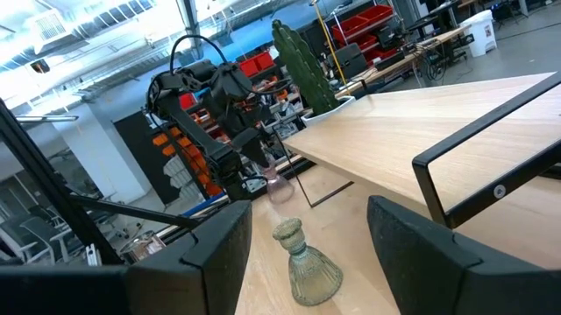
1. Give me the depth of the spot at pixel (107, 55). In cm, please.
418.4 centimeters
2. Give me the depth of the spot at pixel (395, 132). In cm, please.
29.5 centimeters
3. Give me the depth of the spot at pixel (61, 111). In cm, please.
456.5 centimeters
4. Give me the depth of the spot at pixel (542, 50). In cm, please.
298.5 centimeters
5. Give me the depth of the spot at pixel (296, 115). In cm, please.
248.5 centimeters
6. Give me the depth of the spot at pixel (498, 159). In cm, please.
17.0 centimeters
